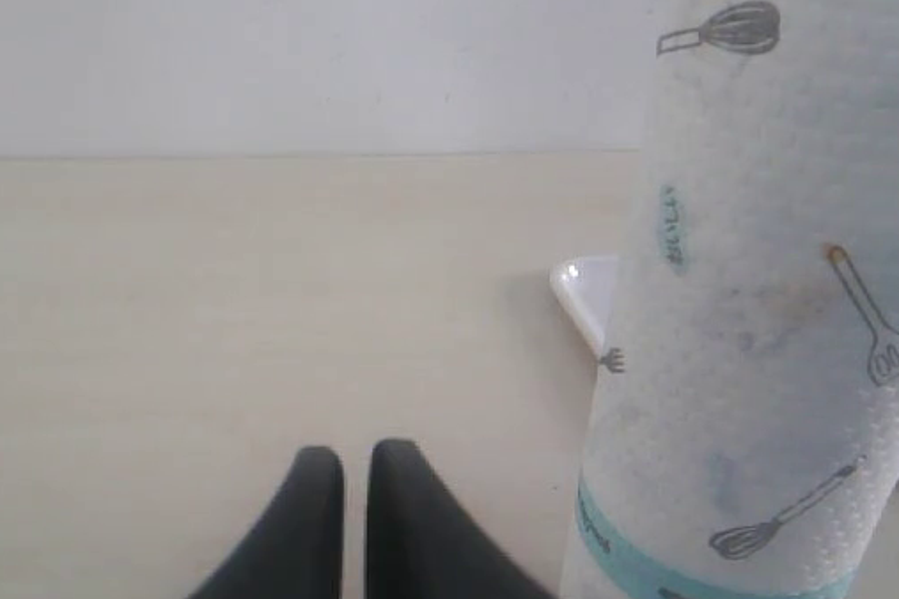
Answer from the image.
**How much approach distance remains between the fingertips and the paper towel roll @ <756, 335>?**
8.2 cm along the approach axis.

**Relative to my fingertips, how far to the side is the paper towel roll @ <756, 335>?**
Should be 8.8 cm to the right.

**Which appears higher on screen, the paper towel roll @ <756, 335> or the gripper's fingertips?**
In the picture, the paper towel roll @ <756, 335> appears higher than the gripper's fingertips.

